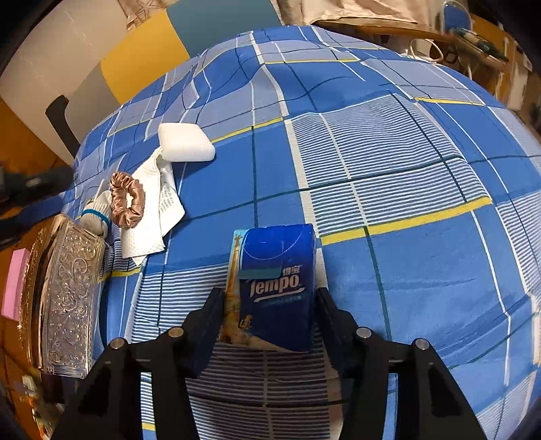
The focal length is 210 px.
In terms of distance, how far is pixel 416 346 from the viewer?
0.198 ft

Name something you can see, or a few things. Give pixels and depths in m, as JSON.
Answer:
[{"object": "scrunchie", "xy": [127, 200], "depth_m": 0.184}, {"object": "blue Tempo tissue pack", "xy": [276, 284], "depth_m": 0.108}, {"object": "blue checked cloth", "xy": [406, 169], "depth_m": 0.140}]

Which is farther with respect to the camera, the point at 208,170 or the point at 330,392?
the point at 208,170

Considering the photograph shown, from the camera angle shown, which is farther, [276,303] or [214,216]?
[214,216]

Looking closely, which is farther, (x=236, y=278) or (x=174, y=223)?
(x=174, y=223)

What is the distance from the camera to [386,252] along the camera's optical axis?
0.12 metres

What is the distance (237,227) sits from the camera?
6.59 inches

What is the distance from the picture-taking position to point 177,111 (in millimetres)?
390

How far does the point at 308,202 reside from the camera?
6.17 inches

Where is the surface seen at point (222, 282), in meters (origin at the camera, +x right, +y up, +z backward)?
(-0.034, -0.034, -0.150)

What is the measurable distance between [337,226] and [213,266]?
0.10 meters

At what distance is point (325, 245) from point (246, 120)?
0.19 m

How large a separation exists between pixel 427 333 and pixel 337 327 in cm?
6.9

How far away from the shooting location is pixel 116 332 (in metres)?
0.16

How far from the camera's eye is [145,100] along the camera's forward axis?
0.49 m

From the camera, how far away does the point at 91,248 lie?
0.17 m

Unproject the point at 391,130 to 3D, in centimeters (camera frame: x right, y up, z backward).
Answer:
(12.0, 10.5, -15.9)
